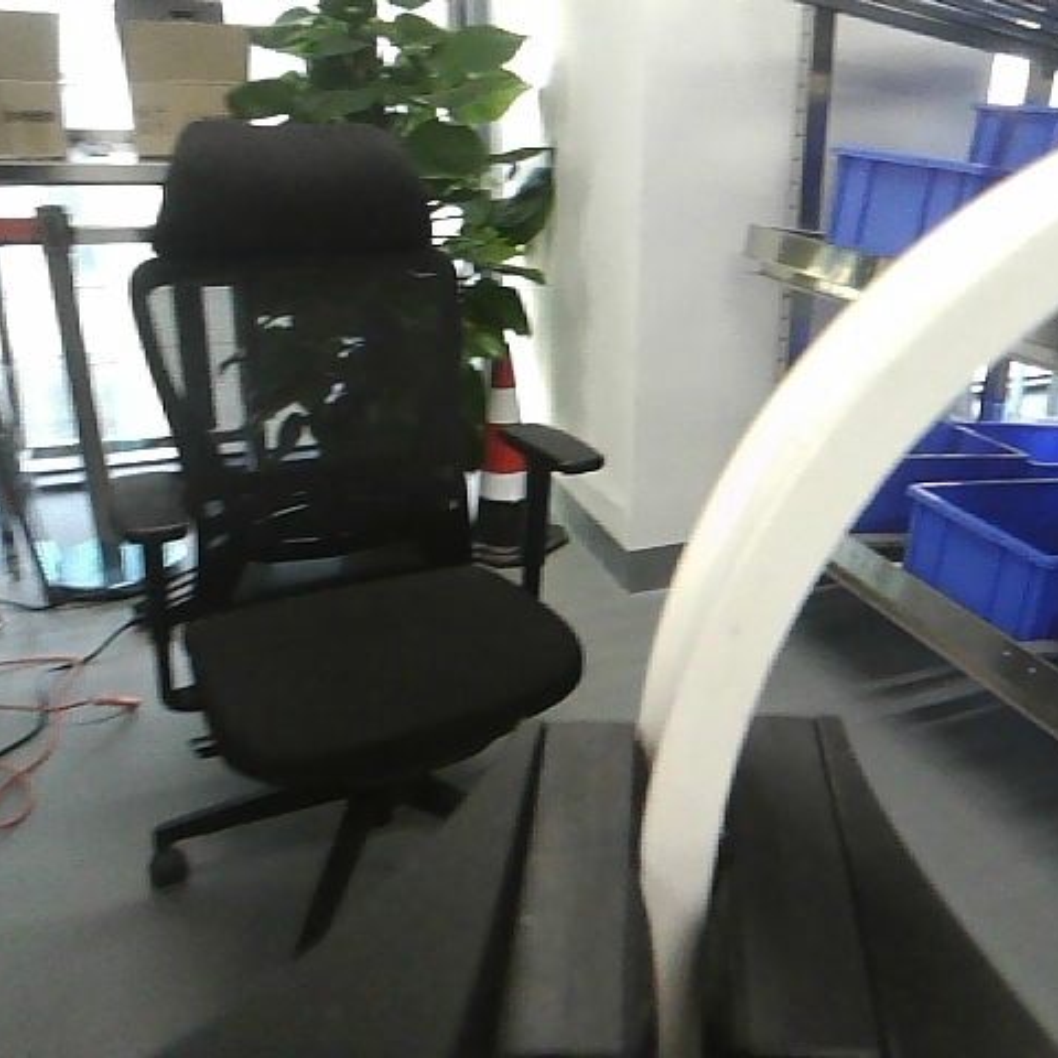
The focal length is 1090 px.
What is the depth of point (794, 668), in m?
2.25
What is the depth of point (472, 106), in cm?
259.2
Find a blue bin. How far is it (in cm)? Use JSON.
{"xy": [1015, 549], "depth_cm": 170.4}
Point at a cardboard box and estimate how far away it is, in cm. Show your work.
Pixel: (18, 111)
Opposite edges: (22, 82), (22, 157)
Apparent size = 157 - 82 = 75 px
Real size: about 14.6 cm
Depth = focal length * real size / apparent size = 1090 * 14.6 / 75 = 212.2 cm
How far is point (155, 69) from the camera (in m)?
2.28
